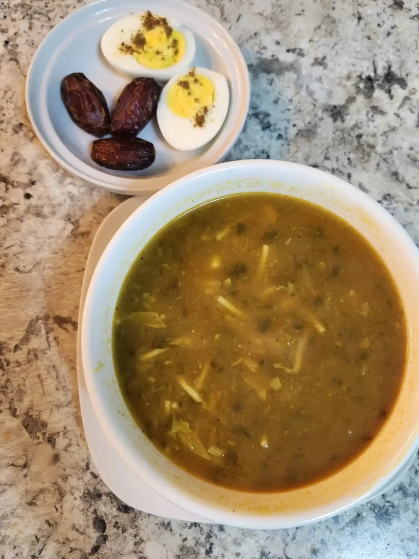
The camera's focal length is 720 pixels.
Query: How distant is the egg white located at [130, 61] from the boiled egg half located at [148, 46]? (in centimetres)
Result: 1.5 centimeters
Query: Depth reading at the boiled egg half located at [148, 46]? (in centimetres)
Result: 42.5 centimeters
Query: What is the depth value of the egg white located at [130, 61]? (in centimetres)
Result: 42.5 centimeters
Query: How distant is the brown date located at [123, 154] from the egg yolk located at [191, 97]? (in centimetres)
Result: 5.2 centimeters
